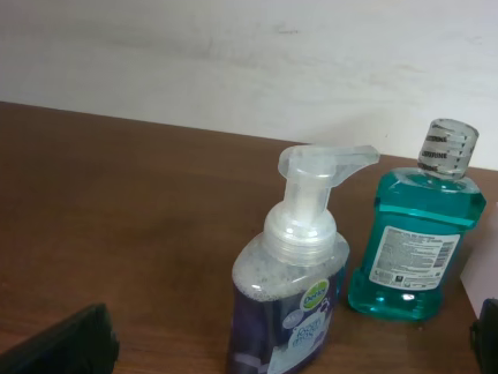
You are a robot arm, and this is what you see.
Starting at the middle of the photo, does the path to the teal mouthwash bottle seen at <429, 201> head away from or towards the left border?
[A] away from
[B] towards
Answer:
[A]
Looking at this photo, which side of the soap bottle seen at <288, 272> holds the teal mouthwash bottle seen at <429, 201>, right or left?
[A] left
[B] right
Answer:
[B]
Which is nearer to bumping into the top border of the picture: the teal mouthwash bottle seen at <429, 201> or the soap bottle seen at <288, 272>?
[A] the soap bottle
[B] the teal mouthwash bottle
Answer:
[B]
